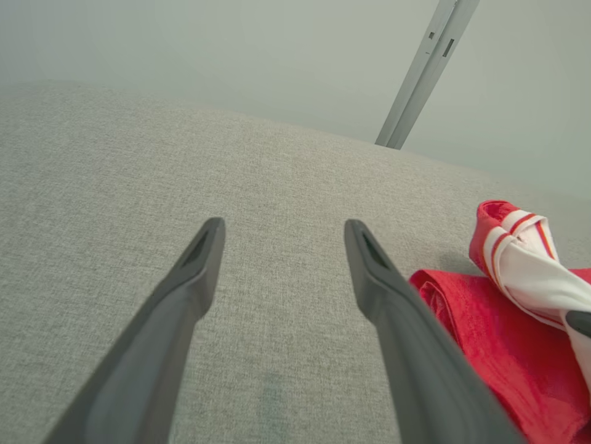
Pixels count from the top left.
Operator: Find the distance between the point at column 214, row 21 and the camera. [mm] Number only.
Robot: 576
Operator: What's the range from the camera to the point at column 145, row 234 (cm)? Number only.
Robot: 20
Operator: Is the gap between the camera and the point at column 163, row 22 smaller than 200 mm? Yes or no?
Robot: No.
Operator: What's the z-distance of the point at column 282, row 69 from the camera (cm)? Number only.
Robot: 64
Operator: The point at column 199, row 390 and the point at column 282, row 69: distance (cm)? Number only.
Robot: 64
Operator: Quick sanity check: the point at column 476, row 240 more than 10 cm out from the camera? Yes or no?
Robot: Yes.
